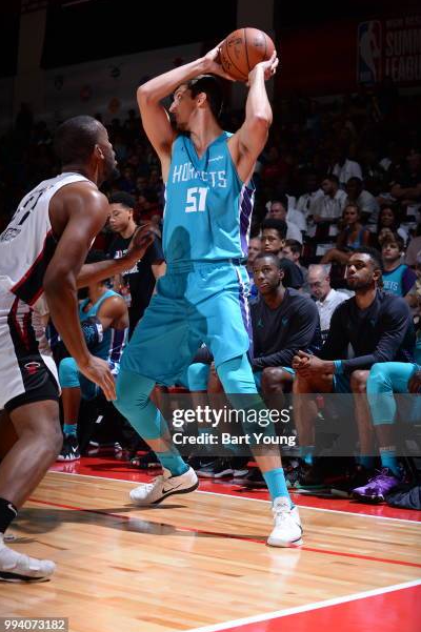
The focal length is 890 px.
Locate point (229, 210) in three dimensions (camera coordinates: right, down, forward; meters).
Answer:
(0.09, -0.49, 4.19)

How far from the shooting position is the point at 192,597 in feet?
9.52

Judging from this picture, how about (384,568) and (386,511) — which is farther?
(386,511)

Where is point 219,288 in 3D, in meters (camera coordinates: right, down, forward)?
(0.04, -0.13, 4.11)

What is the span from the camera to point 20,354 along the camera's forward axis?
318 cm

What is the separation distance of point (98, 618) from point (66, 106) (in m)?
15.7

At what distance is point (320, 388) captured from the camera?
5.53 meters

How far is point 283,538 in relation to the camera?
373 cm

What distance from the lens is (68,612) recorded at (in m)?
2.68

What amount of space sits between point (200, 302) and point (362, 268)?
1.75 meters

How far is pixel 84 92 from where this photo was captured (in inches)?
674

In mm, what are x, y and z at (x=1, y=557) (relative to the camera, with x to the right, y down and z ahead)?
(-688, 797, 2945)

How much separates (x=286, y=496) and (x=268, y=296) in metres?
2.26

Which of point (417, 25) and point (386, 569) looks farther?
point (417, 25)

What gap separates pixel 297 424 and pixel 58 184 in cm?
276

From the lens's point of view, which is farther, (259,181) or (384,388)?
(259,181)

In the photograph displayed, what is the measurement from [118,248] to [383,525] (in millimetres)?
3588

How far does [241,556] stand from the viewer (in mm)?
3565

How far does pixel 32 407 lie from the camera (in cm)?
313

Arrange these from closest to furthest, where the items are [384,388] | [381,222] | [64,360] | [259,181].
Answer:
1. [384,388]
2. [64,360]
3. [381,222]
4. [259,181]

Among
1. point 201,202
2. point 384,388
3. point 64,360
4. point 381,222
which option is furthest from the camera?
point 381,222

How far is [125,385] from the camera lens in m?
4.33

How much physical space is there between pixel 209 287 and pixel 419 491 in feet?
5.58
